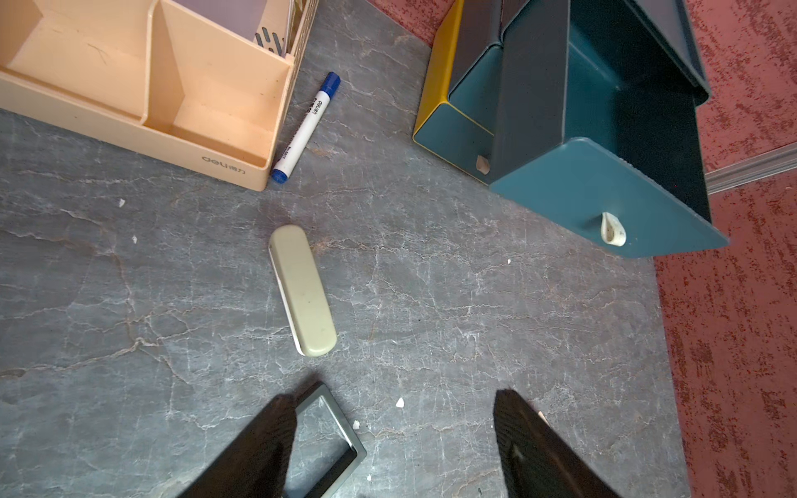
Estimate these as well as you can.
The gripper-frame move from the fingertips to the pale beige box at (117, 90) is 0.206 meters left, 0.092 meters up and 0.171 meters forward.
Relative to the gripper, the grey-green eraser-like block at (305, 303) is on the left.
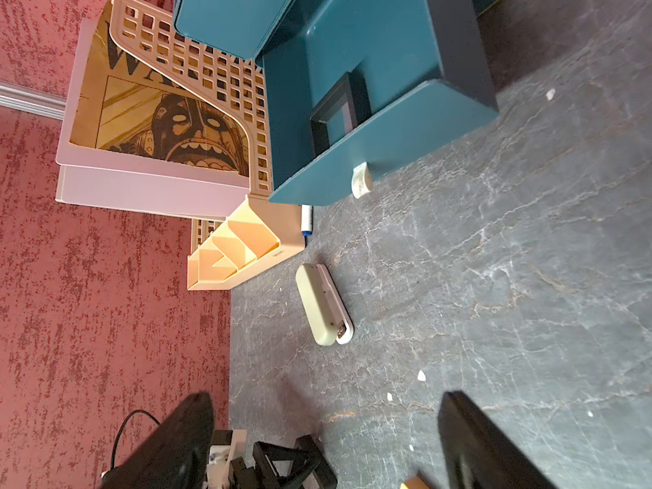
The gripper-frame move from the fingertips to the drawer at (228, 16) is 0.082 meters left, 0.118 meters up and 0.262 meters forward.
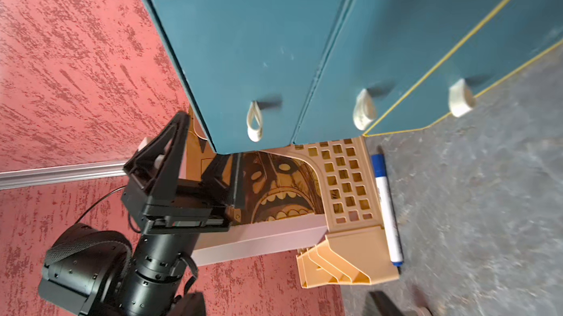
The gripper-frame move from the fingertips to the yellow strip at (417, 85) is 0.093 meters right, 0.045 meters up and 0.124 meters forward.
